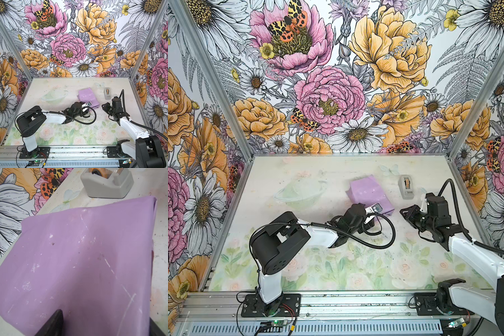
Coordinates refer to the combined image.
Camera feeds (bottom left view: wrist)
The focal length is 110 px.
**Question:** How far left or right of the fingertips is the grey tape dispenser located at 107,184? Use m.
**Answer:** 0.018m to the right.

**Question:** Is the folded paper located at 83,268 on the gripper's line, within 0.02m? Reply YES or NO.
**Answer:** NO.

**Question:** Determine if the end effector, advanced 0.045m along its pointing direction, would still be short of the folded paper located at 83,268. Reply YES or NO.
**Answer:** NO.

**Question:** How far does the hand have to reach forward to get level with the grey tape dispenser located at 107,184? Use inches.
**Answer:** Around 8.5in.

